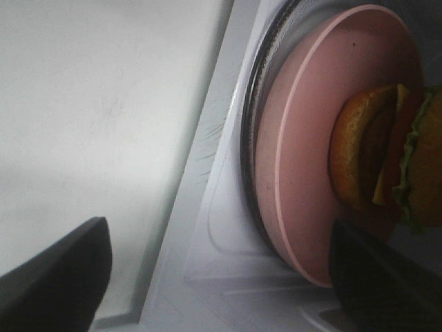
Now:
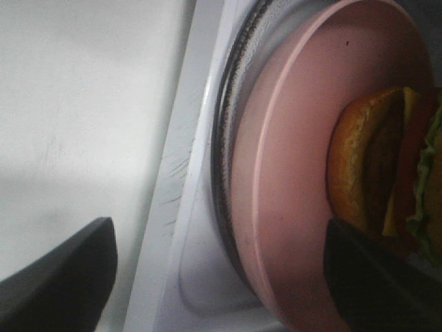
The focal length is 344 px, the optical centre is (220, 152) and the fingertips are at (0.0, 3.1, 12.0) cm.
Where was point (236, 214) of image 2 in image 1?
[258, 169]
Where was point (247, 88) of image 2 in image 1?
[272, 72]
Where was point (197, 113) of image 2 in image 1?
[232, 88]
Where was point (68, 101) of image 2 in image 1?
[128, 70]
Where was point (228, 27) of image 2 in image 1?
[262, 21]
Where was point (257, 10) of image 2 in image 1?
[286, 10]
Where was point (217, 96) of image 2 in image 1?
[250, 76]
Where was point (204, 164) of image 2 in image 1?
[235, 130]
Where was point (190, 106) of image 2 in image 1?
[226, 82]
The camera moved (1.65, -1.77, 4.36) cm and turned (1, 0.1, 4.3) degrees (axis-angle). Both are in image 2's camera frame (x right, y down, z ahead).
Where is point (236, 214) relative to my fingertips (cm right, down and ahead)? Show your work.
In image 1: (258, 169)
Lens distortion: small
With the camera's turn undone = (258, 169) rotated by (-1, -0.1, -4.3) degrees = (259, 172)
Shift in y = 172 - 214 = -42 px
Pixels from centre = 172 - 152 = 20 px
Depth = (focal length * move down - pixels from centre * move ahead) / shift = (344 * (-1.77) - 20 * 4.36) / (-42) = (-608.88 - 87.2) / (-42) = -696.08 / (-42) = 16.6 cm
Right of the camera = (x - centre x) * depth / focal length = (236 - 220) * 16.6 / 344 = 0.8 cm
Down from the camera = (y - centre y) * depth / focal length = (214 - 152) * 16.6 / 344 = 3.0 cm
From the fingertips = (right, down, depth) - fingertips = (0.8, 3.0, 16.6) - (0.0, 3.1, 12.0) = (0.8, -0.1, 4.6) cm
If I closed now, would that point be between the fingertips? no
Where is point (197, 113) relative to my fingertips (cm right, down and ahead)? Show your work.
In image 1: (232, 88)
Lens distortion: small
With the camera's turn undone = (232, 88) rotated by (-1, -0.1, -4.3) degrees = (227, 93)
Shift in x = 227 - 197 = 30 px
Pixels from centre = 227 - 220 = 7 px
Depth = (focal length * move right - pixels from centre * move ahead) / shift = (344 * 1.65 - 7 * 4.36) / 30 = (567.6 - 30.52) / 30 = 537.08 / 30 = 17.9 cm
Right of the camera = (x - centre x) * depth / focal length = (197 - 220) * 17.9 / 344 = -1.2 cm
Down from the camera = (y - centre y) * depth / focal length = (113 - 152) * 17.9 / 344 = -2.0 cm
From the fingertips = (right, down, depth) - fingertips = (-1.2, -2.0, 17.9) - (0.0, 3.1, 12.0) = (-1.2, -5.1, 5.9) cm
If I closed now, would that point be between the fingertips? no
